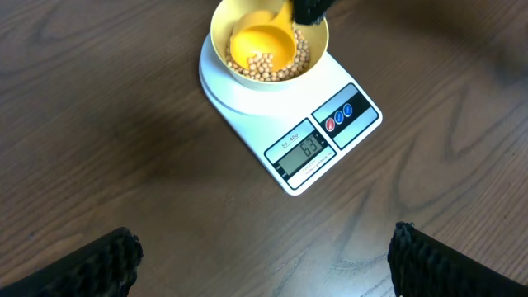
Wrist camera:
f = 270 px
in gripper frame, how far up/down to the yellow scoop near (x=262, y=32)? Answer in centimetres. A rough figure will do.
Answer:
Up by 6cm.
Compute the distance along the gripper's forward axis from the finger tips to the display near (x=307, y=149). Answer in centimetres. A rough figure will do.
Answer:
20cm.
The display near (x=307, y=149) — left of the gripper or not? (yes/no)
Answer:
No.
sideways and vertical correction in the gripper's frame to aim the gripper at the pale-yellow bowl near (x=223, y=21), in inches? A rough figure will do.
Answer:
Left by 2in, up by 3in.
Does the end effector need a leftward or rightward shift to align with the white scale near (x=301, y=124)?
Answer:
Right.
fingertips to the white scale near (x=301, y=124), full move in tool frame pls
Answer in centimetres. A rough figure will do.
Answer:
Right by 4cm, down by 4cm, forward by 22cm.
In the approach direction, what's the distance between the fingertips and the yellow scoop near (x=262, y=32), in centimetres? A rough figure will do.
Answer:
21cm.
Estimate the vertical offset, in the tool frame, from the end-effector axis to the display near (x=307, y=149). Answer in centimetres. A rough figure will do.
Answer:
Down by 6cm.
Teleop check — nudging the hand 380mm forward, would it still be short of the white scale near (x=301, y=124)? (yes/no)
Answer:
No.
